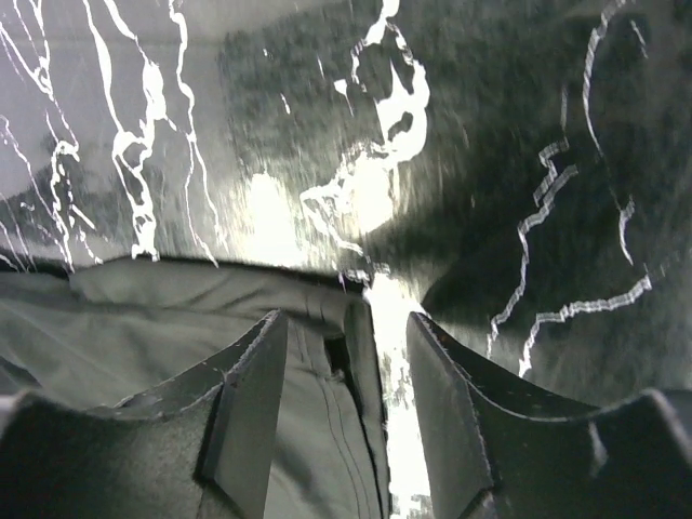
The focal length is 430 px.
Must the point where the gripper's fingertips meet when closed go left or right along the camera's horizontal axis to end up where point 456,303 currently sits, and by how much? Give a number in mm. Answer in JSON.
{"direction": "right", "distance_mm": 38}

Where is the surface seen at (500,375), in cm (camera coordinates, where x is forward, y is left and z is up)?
(8.8, -3.1, -2.3)

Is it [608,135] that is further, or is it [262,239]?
[262,239]

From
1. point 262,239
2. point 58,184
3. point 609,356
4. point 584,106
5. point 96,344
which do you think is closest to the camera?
point 584,106

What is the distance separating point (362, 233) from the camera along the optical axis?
0.497 ft

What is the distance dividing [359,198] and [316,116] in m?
0.03

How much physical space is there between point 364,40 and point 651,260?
10.2 cm

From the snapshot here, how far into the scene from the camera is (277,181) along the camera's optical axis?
15.9 cm

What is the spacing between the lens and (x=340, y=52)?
130 mm

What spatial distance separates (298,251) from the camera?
168 millimetres

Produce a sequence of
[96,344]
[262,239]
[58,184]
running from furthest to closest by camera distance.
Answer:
[96,344], [58,184], [262,239]

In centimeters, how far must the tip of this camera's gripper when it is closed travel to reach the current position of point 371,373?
3.7

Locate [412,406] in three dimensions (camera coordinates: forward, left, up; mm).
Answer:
(174, -26, -58)

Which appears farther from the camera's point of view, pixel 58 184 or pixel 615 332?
pixel 58 184

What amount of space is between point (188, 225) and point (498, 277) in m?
0.14

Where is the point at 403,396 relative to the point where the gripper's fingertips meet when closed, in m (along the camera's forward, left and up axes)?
(0.024, -0.024, -0.035)

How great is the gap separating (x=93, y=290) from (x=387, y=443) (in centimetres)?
18.1

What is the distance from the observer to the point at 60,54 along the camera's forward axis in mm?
185

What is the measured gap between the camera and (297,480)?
0.23 metres

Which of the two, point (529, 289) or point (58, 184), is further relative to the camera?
point (58, 184)

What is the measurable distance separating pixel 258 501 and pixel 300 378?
0.287ft

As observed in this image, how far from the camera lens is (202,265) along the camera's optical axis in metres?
0.20

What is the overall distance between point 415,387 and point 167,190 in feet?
0.45

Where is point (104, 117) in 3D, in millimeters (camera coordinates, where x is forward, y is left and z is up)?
(188, 110, 66)

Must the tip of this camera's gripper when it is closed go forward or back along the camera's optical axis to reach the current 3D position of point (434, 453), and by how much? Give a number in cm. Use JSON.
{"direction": "back", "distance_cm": 4.5}

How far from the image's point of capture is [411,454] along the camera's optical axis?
0.609 feet

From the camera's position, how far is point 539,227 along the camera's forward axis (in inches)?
4.87
